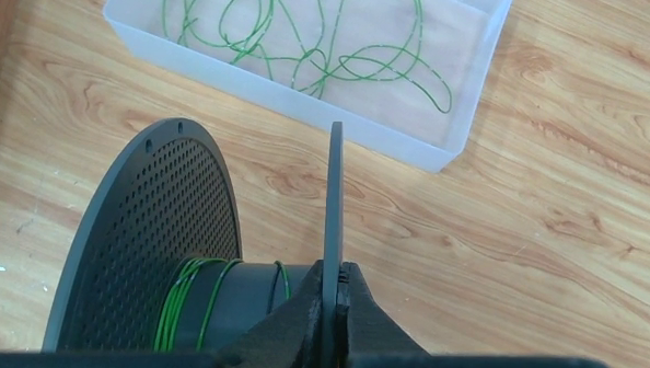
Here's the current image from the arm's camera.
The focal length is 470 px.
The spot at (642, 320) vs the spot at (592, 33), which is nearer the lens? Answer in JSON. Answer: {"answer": "spot at (642, 320)"}
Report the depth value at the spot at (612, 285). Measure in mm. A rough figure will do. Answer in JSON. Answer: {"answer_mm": 393}
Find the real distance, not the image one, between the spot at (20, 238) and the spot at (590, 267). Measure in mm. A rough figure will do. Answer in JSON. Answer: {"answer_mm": 474}
